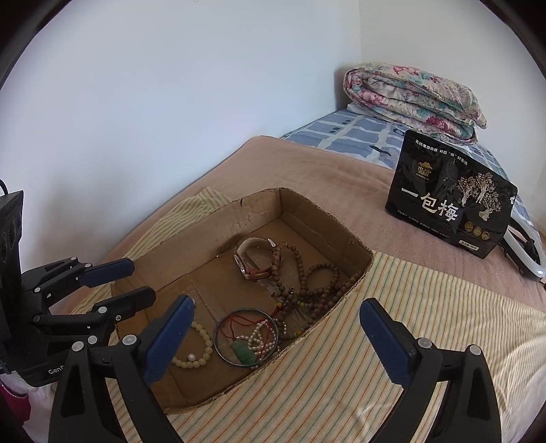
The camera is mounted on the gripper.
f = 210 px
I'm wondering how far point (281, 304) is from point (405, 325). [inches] 6.0
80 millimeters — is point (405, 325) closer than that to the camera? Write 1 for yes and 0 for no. 0
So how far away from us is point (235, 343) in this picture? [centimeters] 19.8
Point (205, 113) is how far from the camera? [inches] 15.3
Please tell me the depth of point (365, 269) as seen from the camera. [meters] 0.208
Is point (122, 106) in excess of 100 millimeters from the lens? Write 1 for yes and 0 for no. 1
